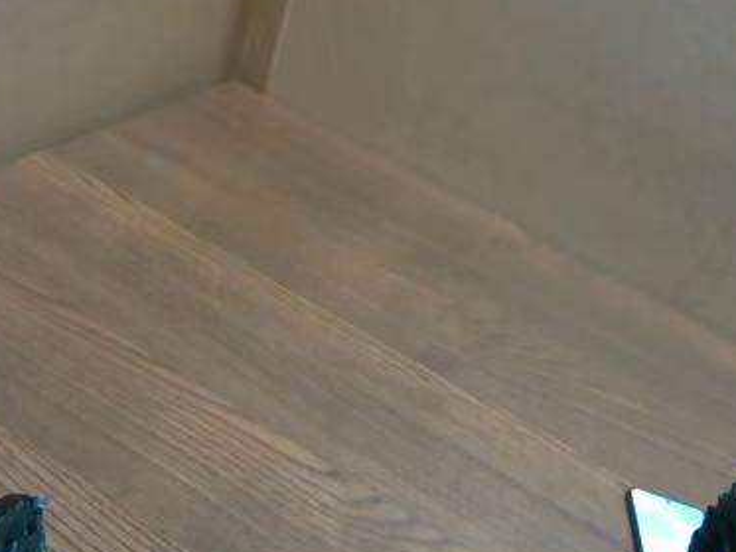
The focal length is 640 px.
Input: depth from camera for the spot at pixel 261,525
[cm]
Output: 43.9 cm
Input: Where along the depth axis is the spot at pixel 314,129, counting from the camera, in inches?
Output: 37.4 in
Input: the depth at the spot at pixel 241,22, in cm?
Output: 95.0 cm
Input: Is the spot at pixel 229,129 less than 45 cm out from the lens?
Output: no
